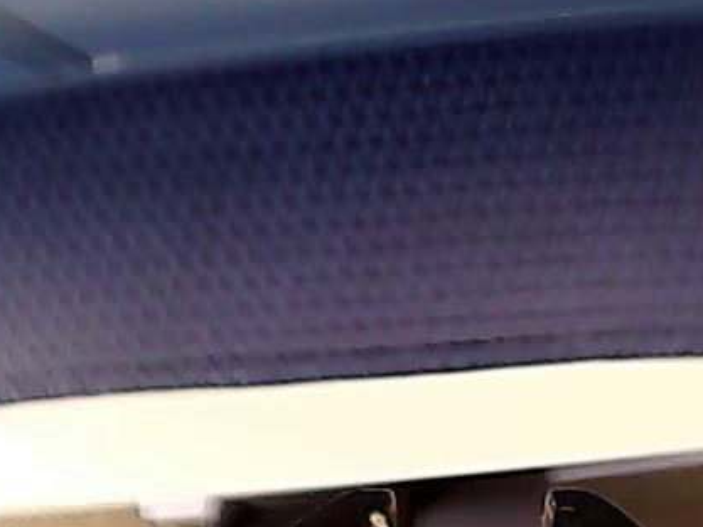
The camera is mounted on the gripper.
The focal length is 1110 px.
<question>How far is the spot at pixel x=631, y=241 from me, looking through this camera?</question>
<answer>10.9 in</answer>
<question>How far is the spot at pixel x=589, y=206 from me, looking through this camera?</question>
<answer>10.9 in</answer>
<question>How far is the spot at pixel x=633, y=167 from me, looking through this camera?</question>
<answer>10.9 in</answer>
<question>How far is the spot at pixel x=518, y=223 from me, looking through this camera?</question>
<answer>11.0 in</answer>
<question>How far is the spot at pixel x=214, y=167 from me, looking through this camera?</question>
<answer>11.5 in</answer>
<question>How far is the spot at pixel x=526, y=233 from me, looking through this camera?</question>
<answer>11.0 in</answer>
